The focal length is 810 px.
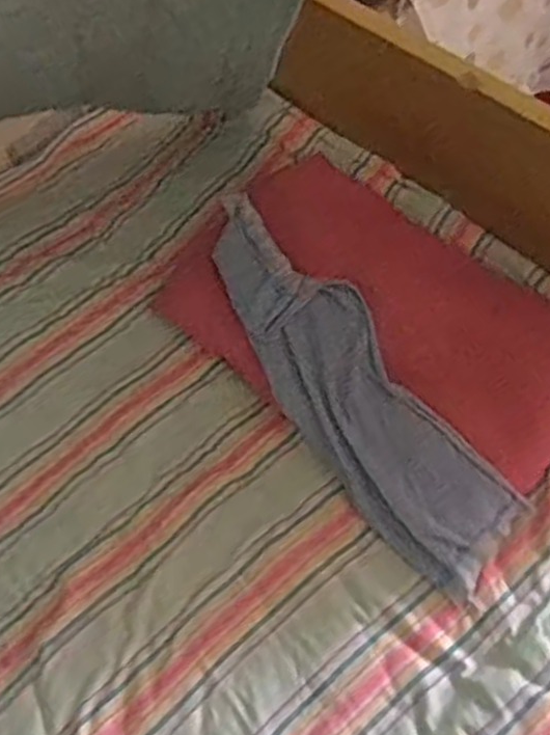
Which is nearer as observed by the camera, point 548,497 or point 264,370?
point 548,497

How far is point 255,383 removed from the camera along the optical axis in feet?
4.07

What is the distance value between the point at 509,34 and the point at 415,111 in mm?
300

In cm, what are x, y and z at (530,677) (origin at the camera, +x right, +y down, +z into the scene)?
(31.7, 38.2, 101.6)

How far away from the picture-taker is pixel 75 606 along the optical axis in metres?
1.14

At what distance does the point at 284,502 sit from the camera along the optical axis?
1167mm

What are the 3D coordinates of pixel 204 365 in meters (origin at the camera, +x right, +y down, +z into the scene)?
(-0.108, -0.003, 1.266)

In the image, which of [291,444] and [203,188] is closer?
[291,444]

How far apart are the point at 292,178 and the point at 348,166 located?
5.75 inches

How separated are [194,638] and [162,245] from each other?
2.172 ft

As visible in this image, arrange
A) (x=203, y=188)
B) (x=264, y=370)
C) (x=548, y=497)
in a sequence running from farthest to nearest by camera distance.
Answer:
(x=203, y=188) → (x=264, y=370) → (x=548, y=497)

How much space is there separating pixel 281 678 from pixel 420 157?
82.5cm

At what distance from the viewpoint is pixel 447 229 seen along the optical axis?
1295 millimetres

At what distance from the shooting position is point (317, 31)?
127.9cm

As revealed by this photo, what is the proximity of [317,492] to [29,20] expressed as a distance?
73.2cm

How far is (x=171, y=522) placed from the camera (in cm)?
118.4

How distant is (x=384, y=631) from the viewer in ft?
3.50

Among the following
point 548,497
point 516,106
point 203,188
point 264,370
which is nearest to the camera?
point 516,106

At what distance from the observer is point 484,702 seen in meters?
1.00

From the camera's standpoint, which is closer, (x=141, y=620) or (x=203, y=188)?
(x=141, y=620)

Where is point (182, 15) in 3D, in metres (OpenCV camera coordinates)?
(-0.119, -0.452, 1.018)

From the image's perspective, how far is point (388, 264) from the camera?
1176 mm

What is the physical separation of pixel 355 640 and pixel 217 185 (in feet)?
2.61
